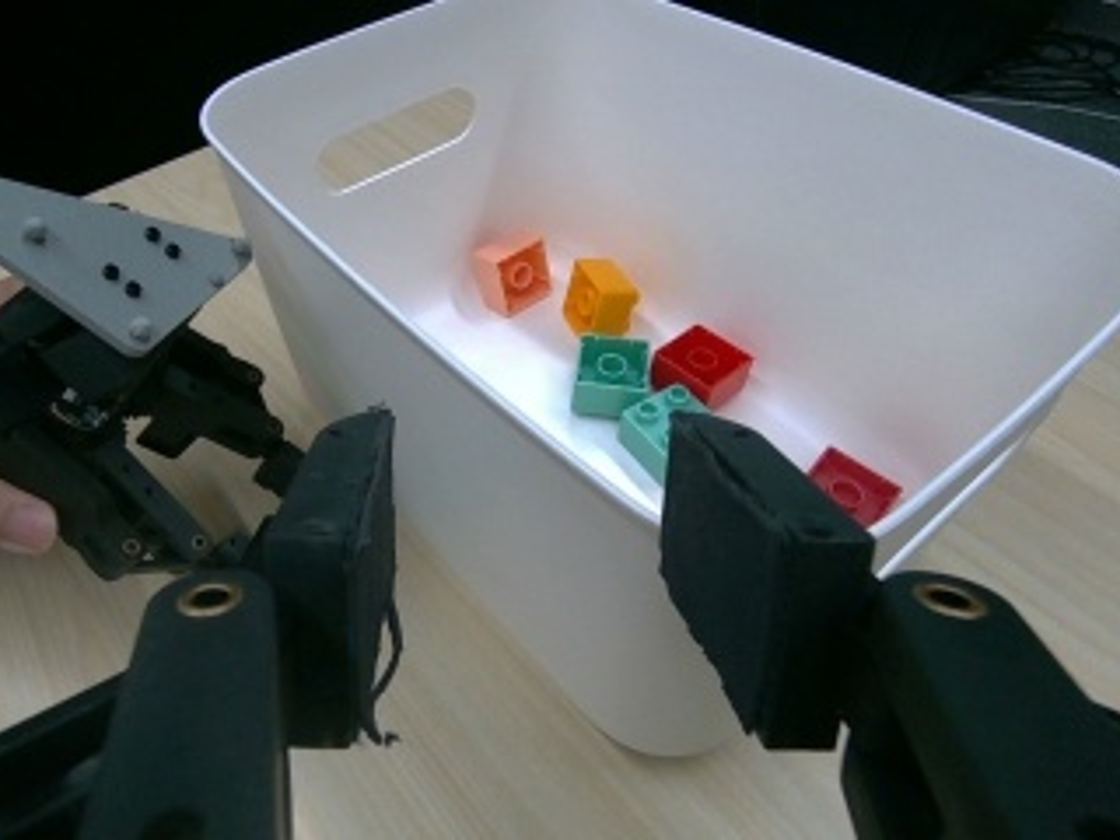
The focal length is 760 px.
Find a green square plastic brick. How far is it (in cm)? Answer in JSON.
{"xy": [610, 379], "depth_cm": 33.4}
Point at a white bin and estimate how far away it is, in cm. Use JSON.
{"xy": [894, 243], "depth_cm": 26.3}
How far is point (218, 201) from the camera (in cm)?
48.9
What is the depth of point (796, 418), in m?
0.330
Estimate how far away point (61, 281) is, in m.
0.196
